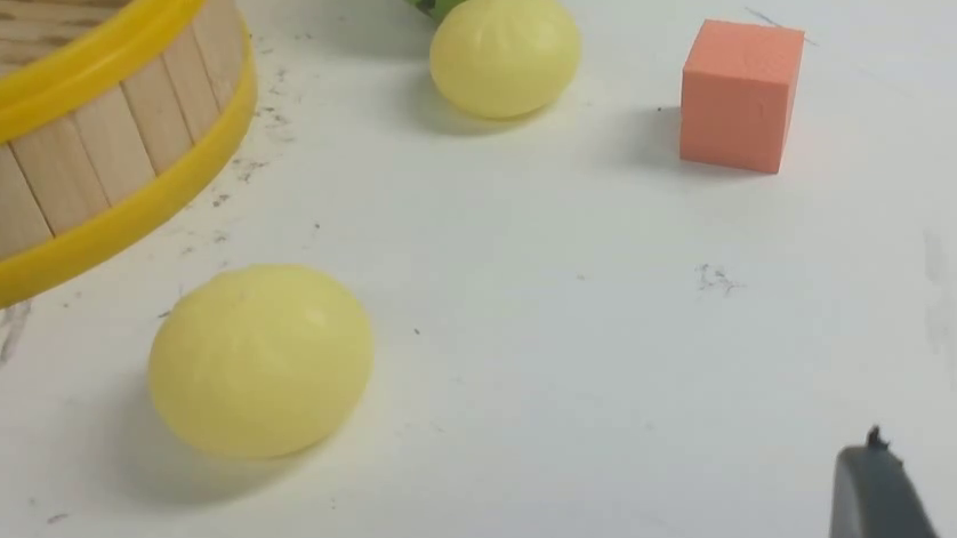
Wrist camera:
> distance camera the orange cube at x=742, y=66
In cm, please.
32.4 centimetres
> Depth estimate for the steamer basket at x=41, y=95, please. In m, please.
0.287 metres
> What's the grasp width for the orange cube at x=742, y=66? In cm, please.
3.5 centimetres
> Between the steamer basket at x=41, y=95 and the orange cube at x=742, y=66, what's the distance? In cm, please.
20.3 centimetres
